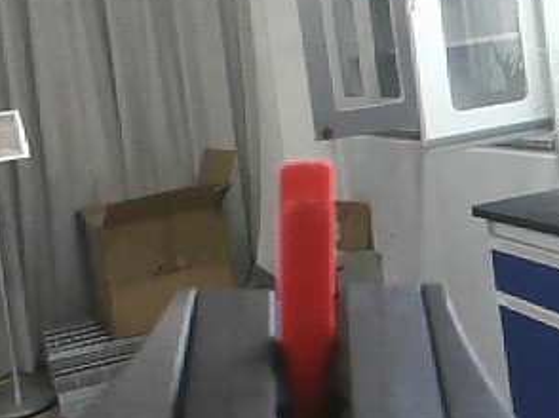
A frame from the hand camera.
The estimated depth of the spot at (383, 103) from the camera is 3.23 meters.
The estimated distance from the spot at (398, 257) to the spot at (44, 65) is 1.71 meters.
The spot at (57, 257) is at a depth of 4.18 meters.
